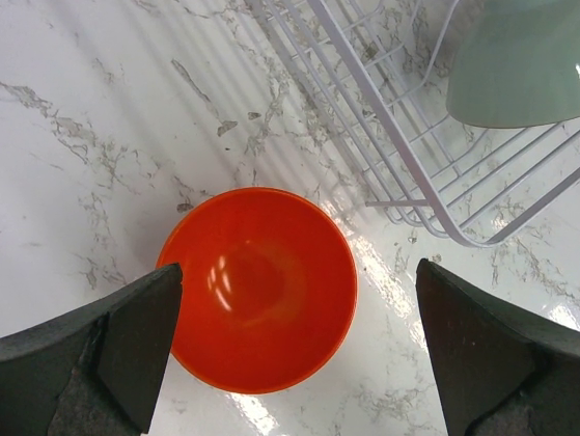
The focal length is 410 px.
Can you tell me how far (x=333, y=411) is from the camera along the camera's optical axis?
0.932 ft

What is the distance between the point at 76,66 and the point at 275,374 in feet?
0.75

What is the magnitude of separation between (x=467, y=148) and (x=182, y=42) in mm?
228

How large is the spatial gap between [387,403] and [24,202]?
278mm

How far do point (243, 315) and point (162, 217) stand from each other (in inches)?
3.26

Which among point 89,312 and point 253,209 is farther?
point 253,209

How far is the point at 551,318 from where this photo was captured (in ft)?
1.07

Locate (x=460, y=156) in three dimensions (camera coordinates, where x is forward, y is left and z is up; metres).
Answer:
(0.318, -0.135, 0.049)

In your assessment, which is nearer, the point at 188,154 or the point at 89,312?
the point at 89,312

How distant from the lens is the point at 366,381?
290 mm

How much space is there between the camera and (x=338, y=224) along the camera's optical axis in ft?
0.96

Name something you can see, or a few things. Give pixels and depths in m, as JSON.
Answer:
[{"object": "red bowl", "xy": [257, 288], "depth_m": 0.260}, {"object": "mint bowl", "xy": [535, 64], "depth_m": 0.208}]

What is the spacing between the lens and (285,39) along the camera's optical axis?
295mm

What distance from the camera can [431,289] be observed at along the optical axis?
0.425ft

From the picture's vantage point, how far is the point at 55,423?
75 millimetres

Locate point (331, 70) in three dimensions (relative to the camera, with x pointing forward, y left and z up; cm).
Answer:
(29.8, -3.1, 10.8)

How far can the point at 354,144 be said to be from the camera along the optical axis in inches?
11.82
